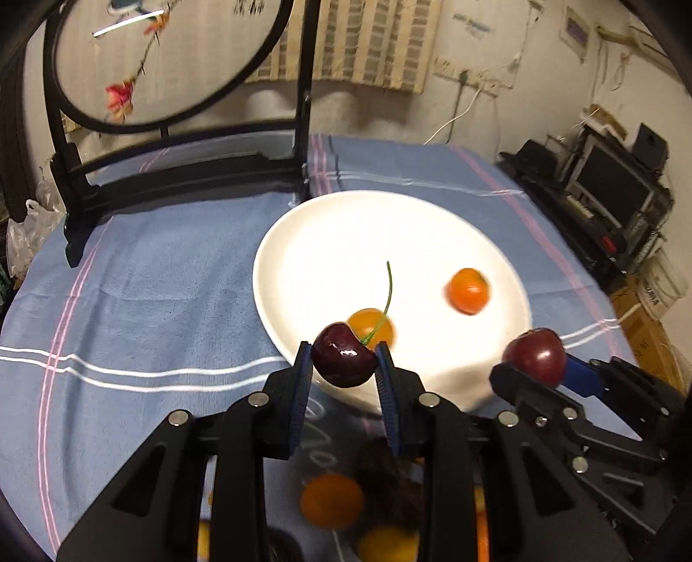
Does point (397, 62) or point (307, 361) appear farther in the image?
point (397, 62)

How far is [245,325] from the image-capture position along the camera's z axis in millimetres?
202

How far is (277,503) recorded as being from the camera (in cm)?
12.0

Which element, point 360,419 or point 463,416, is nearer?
point 463,416

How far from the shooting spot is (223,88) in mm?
213

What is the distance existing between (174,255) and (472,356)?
1.016 feet

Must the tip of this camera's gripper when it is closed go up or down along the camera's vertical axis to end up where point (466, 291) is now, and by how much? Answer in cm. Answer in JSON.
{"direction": "up", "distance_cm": 2.8}

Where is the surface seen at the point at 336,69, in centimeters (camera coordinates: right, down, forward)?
(-2.0, -71.9, 67.9)

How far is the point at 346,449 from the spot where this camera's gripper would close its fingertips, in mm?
78

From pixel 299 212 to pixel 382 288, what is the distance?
11.2 cm

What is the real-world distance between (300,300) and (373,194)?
0.525 feet

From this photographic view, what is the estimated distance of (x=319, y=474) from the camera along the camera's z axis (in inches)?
5.41

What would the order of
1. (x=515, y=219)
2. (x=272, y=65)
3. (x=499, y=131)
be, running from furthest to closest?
(x=499, y=131), (x=272, y=65), (x=515, y=219)

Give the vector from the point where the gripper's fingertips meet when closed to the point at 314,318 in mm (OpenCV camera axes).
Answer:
(-22, -7, 81)

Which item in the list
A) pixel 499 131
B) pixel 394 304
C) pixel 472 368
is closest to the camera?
pixel 472 368

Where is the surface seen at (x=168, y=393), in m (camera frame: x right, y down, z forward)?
(-0.129, 0.082, 0.154)

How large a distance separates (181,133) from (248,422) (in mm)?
315

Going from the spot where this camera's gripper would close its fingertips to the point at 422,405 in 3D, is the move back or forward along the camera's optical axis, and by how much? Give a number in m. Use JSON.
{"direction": "back", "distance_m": 0.056}

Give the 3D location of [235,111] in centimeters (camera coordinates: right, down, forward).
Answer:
(-38.1, -61.4, 74.3)

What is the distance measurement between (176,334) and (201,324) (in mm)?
25

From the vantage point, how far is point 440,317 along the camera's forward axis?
8.93 inches

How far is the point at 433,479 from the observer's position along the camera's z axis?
1.89 inches

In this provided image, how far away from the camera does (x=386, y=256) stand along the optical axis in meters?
0.27

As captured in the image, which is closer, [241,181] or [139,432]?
[139,432]

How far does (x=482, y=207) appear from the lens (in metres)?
0.38

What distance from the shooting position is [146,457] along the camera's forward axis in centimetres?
4.6

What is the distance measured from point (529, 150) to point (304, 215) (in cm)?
112.2
